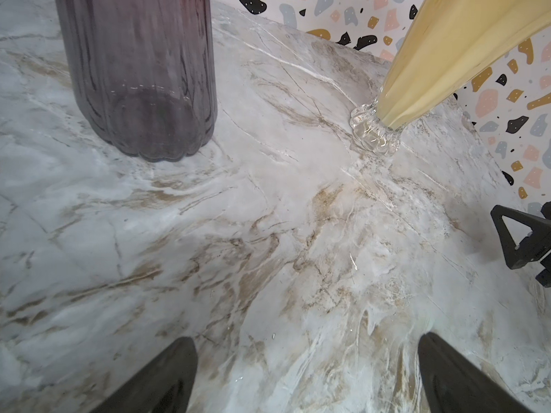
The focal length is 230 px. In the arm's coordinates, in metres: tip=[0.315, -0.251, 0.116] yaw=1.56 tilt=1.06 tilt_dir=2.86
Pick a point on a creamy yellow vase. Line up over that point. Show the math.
Creamy yellow vase: pixel (463, 33)
Spot straight below the gripper: (249, 353)
Offset right in the image ≈ 0.139 m
Offset up in the image ≈ 0.249 m
Image right, in the arm's axes = (cos(yaw), sin(yaw)) = (cos(1.56), sin(1.56)) = (0.011, 1.000)
Image up, in the arm's axes = (-sin(yaw), cos(yaw)) = (-1.000, 0.011)
Move = offset right · image right + offset up · image up = 0.139 · (0.011, 1.000) + 0.249 · (-1.000, 0.011) = (-0.247, 0.142) m
New position = tip + move = (0.315, -0.251) + (-0.247, 0.142) = (0.068, -0.109) m
Length of the move = √((-0.247)² + 0.142²) = 0.285 m
Lined up before the move (within 0.02 m)? 0.285 ≥ 0.02, so no
